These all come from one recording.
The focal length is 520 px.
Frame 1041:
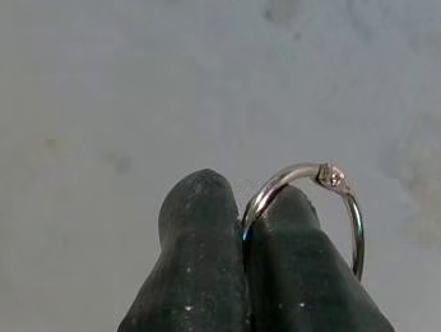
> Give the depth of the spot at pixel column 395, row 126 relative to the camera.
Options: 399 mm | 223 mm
399 mm
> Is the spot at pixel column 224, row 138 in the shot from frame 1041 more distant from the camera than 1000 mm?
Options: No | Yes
No
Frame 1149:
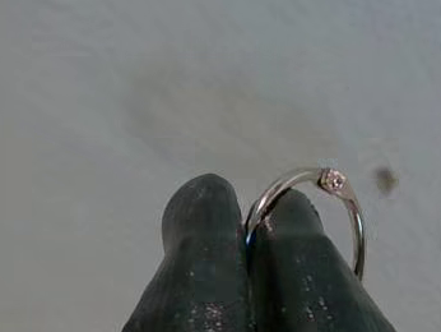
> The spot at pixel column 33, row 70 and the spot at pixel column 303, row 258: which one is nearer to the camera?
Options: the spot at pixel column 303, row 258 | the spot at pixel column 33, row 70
the spot at pixel column 303, row 258
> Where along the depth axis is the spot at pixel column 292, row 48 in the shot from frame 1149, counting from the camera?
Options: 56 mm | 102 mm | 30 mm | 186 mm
186 mm
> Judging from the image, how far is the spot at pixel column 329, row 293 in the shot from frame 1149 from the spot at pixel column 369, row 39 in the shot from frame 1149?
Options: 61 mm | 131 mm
131 mm
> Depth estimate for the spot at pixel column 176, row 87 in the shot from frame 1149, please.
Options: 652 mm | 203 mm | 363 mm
203 mm
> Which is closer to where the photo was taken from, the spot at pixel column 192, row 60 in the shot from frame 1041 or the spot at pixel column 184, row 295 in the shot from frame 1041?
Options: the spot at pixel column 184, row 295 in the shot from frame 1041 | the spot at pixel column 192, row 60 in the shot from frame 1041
the spot at pixel column 184, row 295 in the shot from frame 1041
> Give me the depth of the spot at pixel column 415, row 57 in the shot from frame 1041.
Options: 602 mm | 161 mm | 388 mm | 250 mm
388 mm
